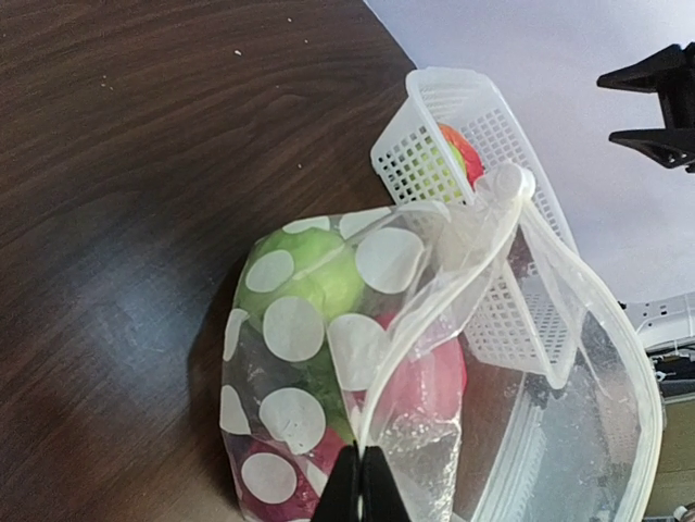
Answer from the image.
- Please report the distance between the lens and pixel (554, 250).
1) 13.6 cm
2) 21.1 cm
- 1
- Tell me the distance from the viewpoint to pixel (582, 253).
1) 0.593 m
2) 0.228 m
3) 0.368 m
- 1
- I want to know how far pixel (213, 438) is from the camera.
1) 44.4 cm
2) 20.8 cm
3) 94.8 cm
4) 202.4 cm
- 2
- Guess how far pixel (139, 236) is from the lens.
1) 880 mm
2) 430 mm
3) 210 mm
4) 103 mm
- 3
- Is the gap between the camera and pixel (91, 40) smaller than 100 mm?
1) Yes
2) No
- 2
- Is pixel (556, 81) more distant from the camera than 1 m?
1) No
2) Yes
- 1
